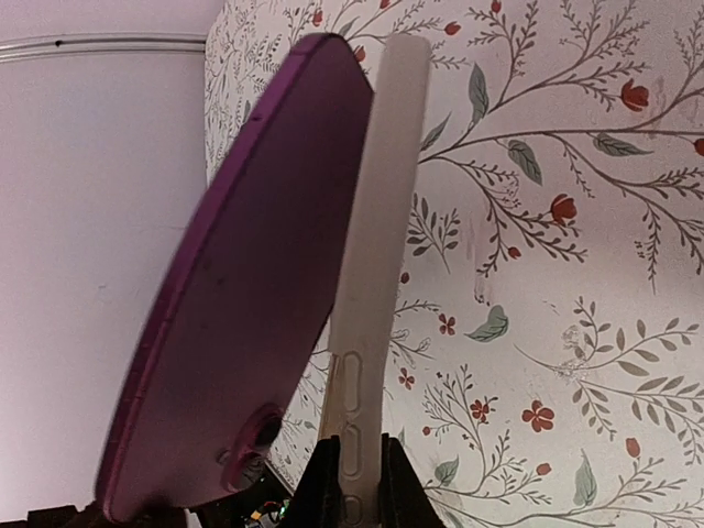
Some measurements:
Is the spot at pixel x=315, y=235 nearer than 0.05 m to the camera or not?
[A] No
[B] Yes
[A]
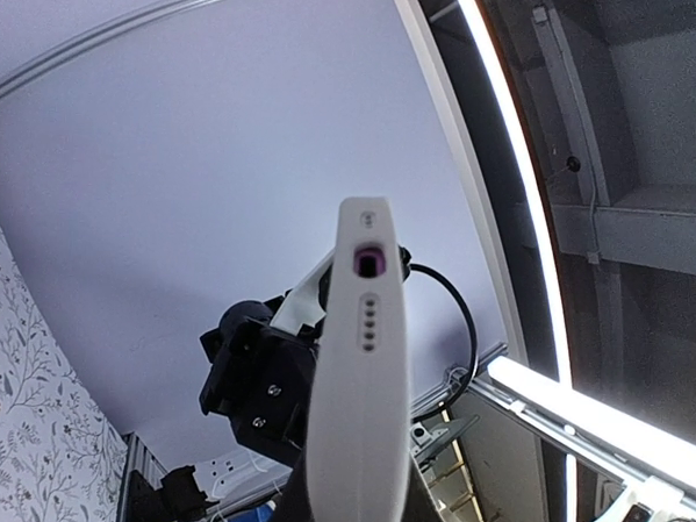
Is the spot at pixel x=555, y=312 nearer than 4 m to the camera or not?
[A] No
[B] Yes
[B]
